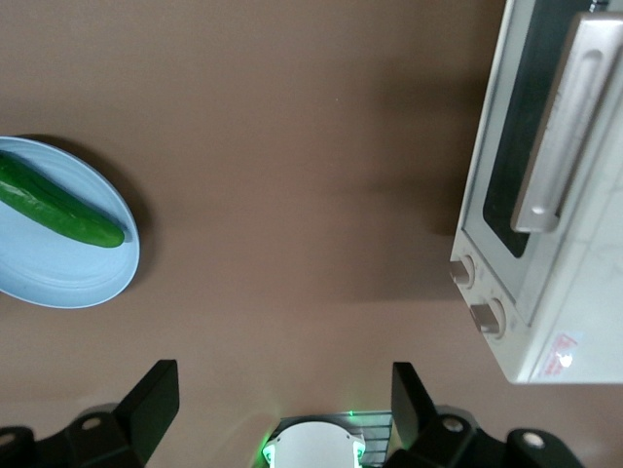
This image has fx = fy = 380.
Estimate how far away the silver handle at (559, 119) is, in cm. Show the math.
Real span ≈ 2.7 cm
Endpoints: (543, 113), (587, 129)
Span in pixels = √((587 - 543)² + (129 - 113)²) = 47 px
Distance from the camera = focal length × real span / span in pixels = 380 × 2.7 / 47 = 21.8 cm
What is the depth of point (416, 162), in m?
0.43
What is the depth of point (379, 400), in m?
0.65
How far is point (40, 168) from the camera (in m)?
0.41
